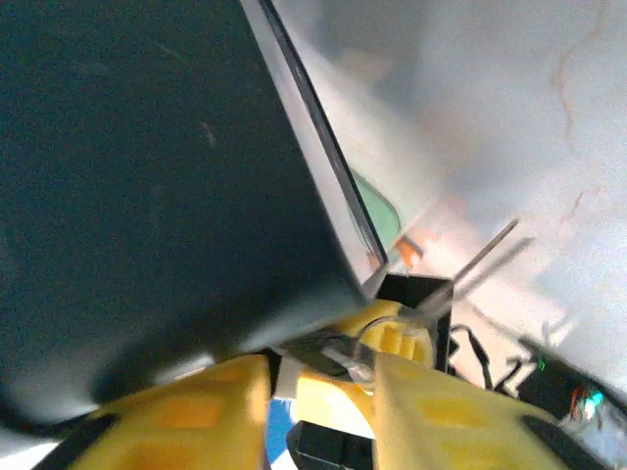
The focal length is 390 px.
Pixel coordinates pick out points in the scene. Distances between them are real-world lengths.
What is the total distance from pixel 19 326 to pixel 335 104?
0.256m

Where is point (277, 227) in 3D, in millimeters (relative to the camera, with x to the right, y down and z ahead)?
(-6, -1, 63)

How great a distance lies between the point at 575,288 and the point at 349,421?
0.536 feet

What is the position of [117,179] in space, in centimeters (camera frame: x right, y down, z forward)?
(-3.1, -0.9, 6.1)

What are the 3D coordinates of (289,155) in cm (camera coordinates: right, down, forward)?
(-0.4, -1.3, 6.2)

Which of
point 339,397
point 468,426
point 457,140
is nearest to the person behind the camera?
point 468,426

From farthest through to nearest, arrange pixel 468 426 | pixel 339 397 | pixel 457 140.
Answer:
pixel 457 140
pixel 339 397
pixel 468 426

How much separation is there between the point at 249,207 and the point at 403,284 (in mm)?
160

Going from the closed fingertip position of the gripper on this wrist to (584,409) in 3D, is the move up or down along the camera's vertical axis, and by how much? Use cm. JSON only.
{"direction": "down", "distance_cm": 18.8}

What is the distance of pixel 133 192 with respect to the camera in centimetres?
6.1

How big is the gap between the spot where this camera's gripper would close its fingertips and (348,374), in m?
0.036

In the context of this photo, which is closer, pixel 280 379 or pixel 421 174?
pixel 280 379

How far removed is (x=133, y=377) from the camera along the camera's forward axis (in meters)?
0.068

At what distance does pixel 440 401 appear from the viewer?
71 mm

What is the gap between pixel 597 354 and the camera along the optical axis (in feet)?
1.052

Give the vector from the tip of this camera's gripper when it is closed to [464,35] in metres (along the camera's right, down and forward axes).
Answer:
(0.042, -0.090, 0.013)

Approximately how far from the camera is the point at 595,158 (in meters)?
0.108

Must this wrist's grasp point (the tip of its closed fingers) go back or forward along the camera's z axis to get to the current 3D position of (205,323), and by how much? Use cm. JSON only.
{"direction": "back", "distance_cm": 2.8}

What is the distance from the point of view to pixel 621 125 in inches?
3.58

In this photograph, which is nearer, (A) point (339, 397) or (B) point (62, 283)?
(B) point (62, 283)

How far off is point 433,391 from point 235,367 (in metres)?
0.040

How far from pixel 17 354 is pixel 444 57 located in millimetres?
135

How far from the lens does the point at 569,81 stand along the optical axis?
9.2cm

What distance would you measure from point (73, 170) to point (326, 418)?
0.118 meters

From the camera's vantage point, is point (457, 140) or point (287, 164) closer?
point (287, 164)

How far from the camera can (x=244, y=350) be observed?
0.071m

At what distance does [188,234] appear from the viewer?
62 millimetres
